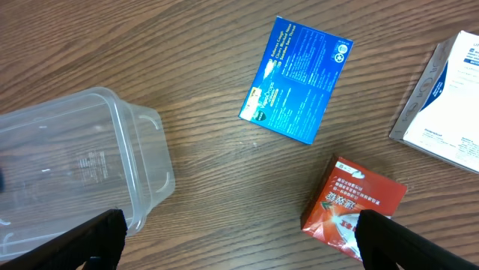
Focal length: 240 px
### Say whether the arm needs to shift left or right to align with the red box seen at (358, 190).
right

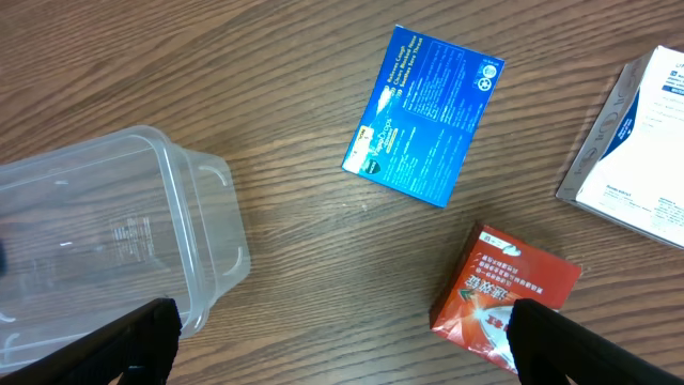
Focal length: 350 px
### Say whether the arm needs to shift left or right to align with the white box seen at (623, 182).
right

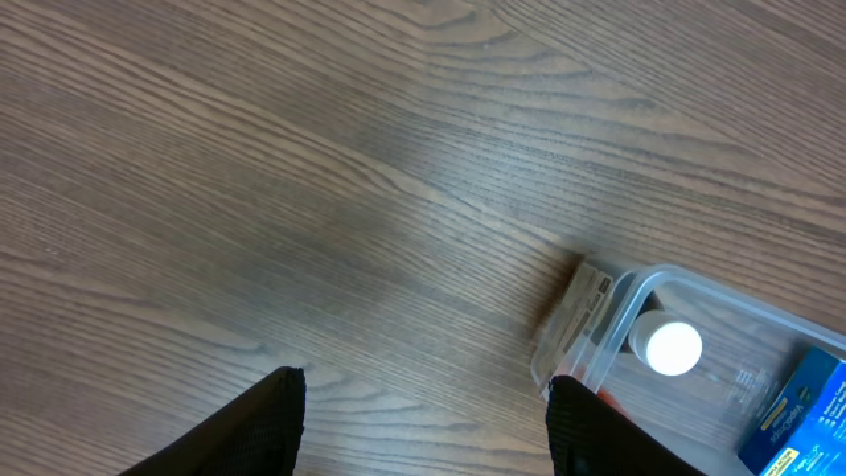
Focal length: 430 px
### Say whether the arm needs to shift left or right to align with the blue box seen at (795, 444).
right

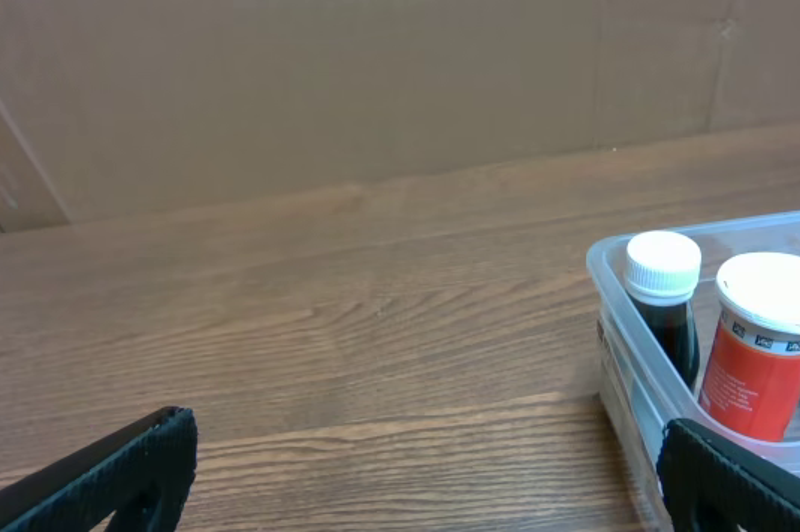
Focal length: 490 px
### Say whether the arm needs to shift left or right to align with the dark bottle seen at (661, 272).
right

